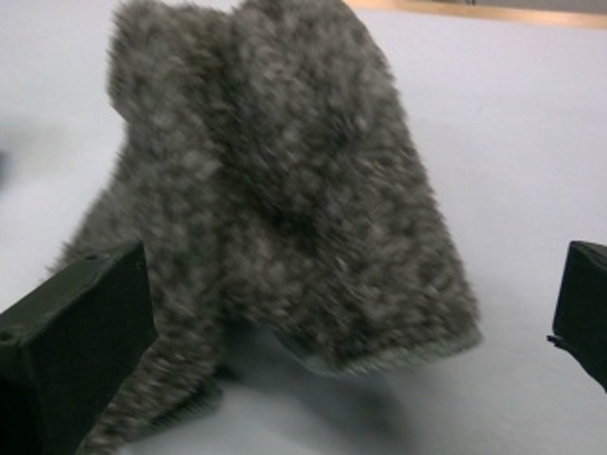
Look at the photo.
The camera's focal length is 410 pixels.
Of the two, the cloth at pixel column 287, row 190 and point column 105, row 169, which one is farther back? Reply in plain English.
Seen from the camera, of the cloth at pixel column 287, row 190 and point column 105, row 169 the further one is point column 105, row 169.
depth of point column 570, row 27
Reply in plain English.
The distance from the camera to point column 570, row 27 comes out to 32 cm.
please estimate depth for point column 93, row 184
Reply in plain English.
The camera sees point column 93, row 184 at a depth of 25 cm.
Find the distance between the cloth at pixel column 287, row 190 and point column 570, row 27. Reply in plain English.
Taking depth into account, the cloth at pixel column 287, row 190 and point column 570, row 27 are 32 cm apart.
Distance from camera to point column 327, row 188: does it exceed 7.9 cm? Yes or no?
Yes.
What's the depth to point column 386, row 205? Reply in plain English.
The range from the camera to point column 386, row 205 is 12 cm.
